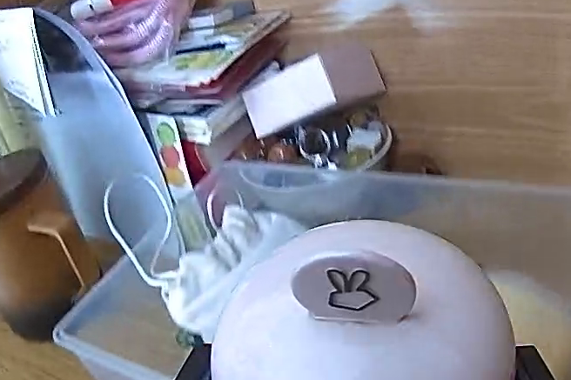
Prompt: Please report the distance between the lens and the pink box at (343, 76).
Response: 34.2 cm

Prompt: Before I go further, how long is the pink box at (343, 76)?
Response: 9.5 cm

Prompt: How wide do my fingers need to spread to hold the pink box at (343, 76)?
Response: 3.7 cm

